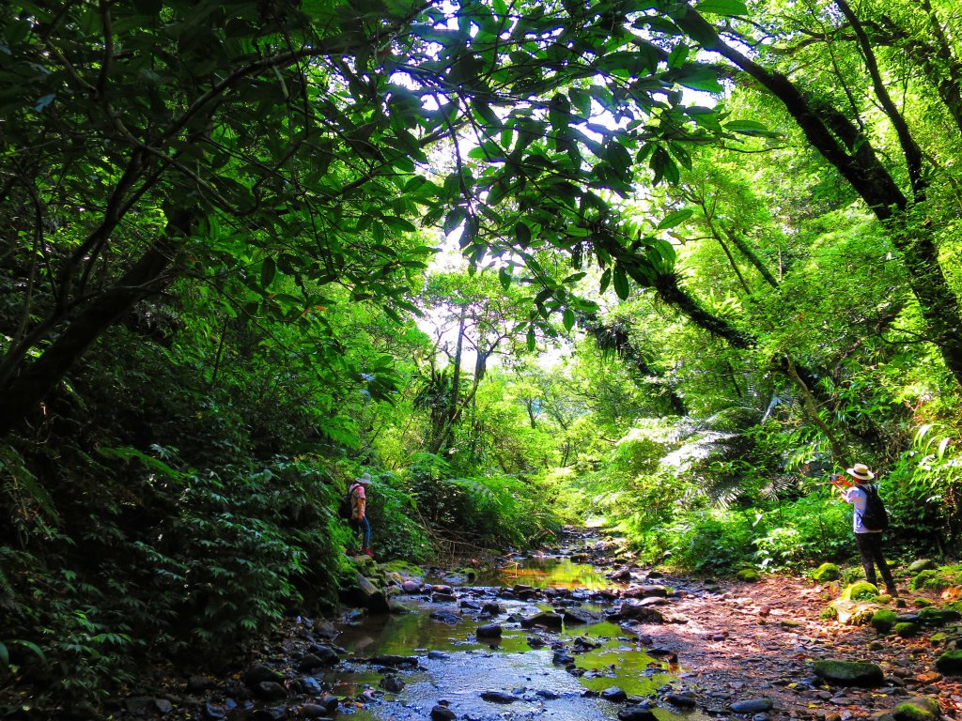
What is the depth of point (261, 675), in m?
4.539
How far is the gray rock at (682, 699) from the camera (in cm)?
465.0
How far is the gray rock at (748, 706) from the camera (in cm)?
443.0
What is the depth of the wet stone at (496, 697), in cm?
477.3
